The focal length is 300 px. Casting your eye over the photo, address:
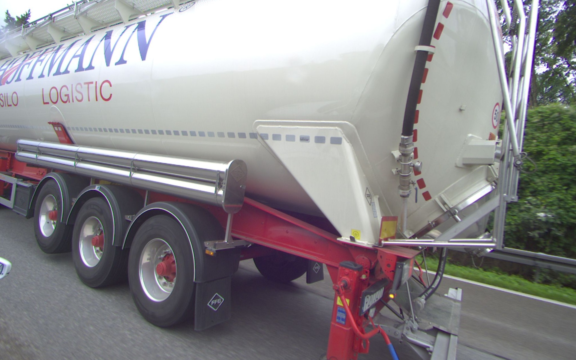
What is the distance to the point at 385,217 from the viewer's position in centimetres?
227

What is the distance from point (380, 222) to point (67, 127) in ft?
15.5

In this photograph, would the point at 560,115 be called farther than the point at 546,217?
No

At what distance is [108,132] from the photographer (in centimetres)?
382

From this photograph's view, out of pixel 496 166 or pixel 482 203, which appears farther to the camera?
pixel 482 203

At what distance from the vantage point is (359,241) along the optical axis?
383 cm

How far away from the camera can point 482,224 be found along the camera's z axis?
214 centimetres

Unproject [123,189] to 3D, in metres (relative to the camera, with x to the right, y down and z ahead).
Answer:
(-2.25, 0.02, 4.01)

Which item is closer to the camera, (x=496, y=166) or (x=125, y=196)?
(x=496, y=166)

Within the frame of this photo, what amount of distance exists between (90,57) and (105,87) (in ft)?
1.95

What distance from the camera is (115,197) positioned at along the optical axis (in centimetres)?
371

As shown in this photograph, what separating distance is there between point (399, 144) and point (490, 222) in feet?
2.78

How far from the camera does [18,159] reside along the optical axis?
6.47m

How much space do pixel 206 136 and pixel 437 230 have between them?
82.9 inches

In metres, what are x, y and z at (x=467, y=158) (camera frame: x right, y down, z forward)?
(1.13, -0.18, 1.89)

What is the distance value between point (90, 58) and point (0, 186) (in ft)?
12.5

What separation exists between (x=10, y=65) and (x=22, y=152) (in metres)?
1.86

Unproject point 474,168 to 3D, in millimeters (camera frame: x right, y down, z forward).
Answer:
(1203, -123, 1925)

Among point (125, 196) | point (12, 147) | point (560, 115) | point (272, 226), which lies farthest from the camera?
point (12, 147)

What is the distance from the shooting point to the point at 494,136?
5.95 feet

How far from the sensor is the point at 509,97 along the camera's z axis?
1.71 meters

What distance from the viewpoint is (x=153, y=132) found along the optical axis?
324 cm

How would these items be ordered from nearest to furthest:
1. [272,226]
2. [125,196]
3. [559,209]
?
[559,209] → [272,226] → [125,196]
